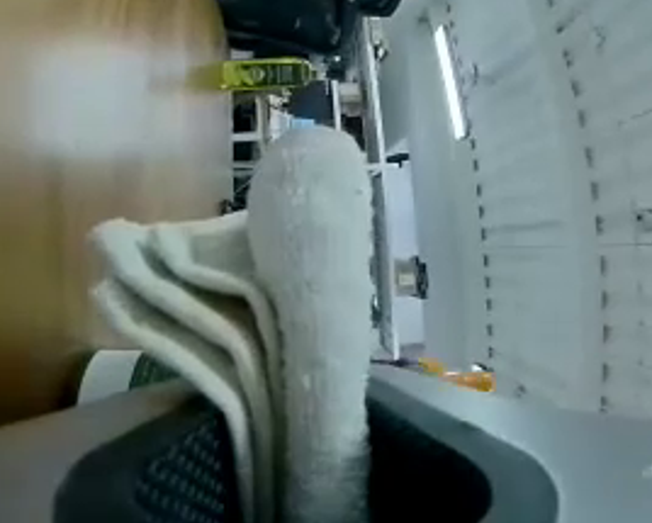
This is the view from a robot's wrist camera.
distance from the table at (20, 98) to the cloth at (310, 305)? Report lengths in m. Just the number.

0.13

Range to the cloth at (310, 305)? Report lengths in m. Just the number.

0.08

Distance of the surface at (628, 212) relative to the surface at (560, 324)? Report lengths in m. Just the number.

1.19

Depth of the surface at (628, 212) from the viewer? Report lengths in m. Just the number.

2.08

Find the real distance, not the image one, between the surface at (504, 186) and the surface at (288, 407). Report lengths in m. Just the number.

3.91

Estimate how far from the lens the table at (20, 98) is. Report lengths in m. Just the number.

0.10

